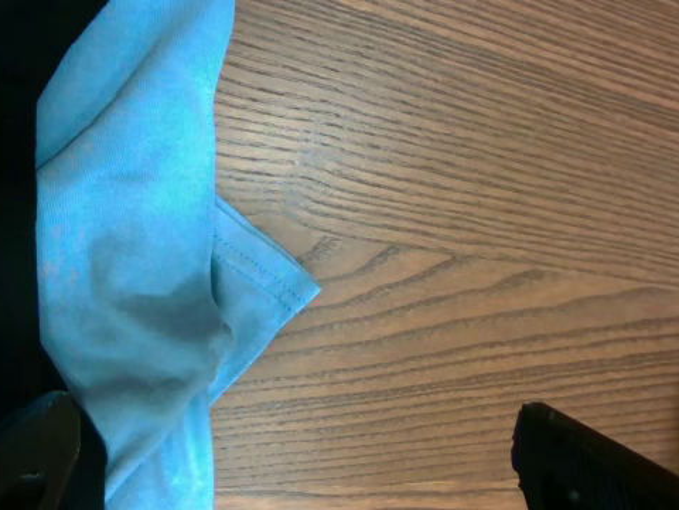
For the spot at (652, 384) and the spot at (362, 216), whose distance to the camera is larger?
The spot at (652, 384).

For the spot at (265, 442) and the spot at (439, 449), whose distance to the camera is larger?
The spot at (439, 449).

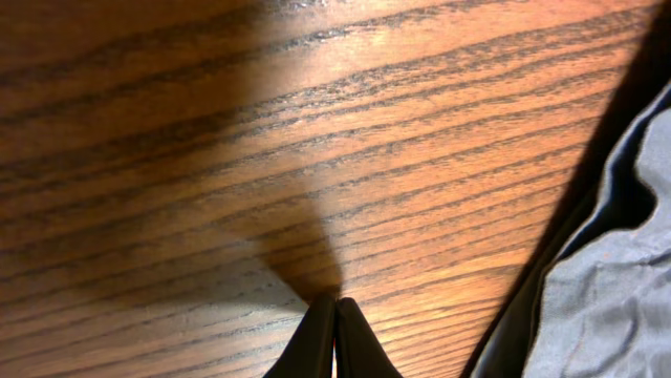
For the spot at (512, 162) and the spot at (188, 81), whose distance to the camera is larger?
The spot at (512, 162).

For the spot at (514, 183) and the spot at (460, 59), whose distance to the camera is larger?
The spot at (514, 183).

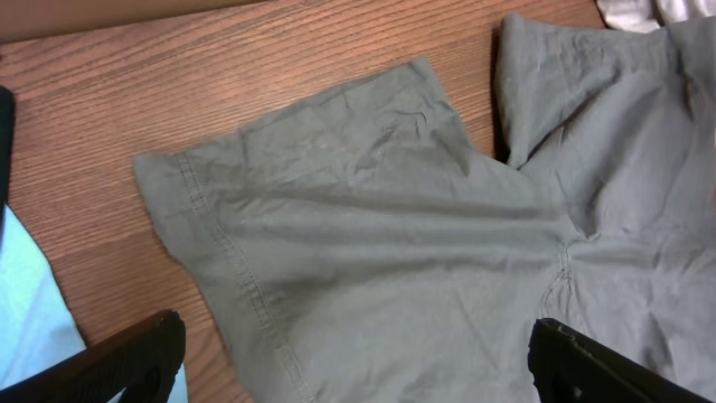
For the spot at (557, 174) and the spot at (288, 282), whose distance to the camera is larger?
The spot at (557, 174).

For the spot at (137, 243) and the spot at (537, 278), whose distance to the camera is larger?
The spot at (537, 278).

